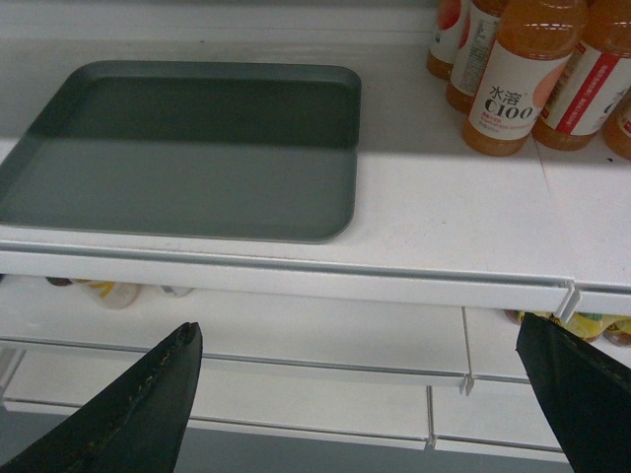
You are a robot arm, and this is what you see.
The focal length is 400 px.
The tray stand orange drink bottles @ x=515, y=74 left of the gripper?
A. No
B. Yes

A

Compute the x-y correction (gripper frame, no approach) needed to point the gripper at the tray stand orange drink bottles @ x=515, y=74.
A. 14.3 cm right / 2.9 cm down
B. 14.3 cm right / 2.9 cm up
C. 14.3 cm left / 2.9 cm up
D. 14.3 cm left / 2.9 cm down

B

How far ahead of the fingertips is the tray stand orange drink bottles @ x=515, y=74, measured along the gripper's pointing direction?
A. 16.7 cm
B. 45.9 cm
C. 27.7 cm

C

